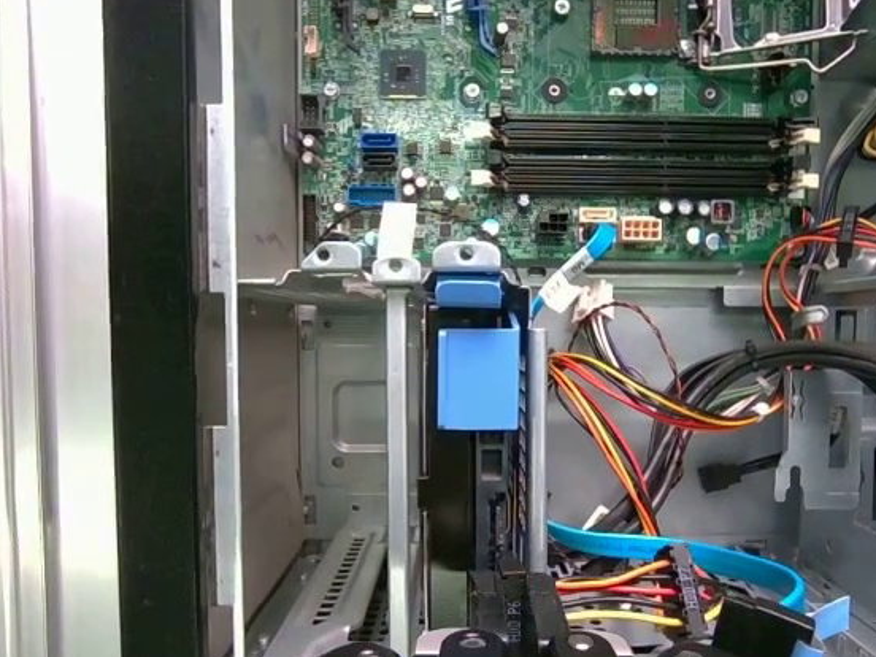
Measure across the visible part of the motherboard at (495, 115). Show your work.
Physical size ~ 24.0 cm
Opposite edges: (300, 115), (808, 115)
Size in pixels = 808 - 300 = 508 px
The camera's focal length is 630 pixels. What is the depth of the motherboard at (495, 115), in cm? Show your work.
Distance = focal length * physical size / size in pixels = 630 * 24.0 / 508 = 29.8 cm
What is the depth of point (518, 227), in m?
0.297
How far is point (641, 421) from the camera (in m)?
0.315
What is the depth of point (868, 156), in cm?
27.7
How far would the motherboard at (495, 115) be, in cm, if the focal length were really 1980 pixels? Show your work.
Distance = focal length * physical size / size in pixels = 1980 * 24.0 / 508 = 93.5 cm
